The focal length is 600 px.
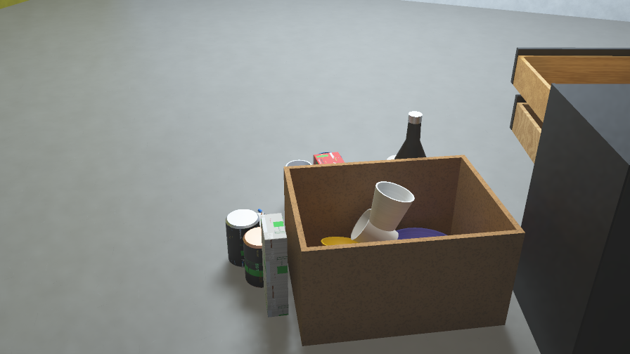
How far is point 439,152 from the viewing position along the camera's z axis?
5.928 ft

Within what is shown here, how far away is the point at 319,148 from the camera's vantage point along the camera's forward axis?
1827 millimetres

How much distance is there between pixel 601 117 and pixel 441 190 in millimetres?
458

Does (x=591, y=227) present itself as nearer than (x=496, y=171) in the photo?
Yes

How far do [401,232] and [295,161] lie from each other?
0.35 metres

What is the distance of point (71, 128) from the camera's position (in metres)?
1.94

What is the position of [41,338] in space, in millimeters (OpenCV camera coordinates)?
(-518, 305, 1137)

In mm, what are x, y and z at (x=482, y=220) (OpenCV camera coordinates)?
(341, 89, 1221)

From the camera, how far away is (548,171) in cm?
107.5

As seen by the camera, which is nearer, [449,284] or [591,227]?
[591,227]

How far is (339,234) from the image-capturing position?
4.488 feet

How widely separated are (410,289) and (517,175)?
2.444 feet

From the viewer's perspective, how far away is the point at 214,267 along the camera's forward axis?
1.32m

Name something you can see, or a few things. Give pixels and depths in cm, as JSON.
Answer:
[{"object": "cup", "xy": [389, 207], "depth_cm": 116.9}, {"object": "box", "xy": [275, 264], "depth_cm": 112.7}, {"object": "can", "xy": [237, 232], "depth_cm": 127.6}]

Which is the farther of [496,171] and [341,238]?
[496,171]

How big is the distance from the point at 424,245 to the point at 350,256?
0.13 meters

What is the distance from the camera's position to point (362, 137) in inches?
74.64

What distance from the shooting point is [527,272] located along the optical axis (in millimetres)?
1178
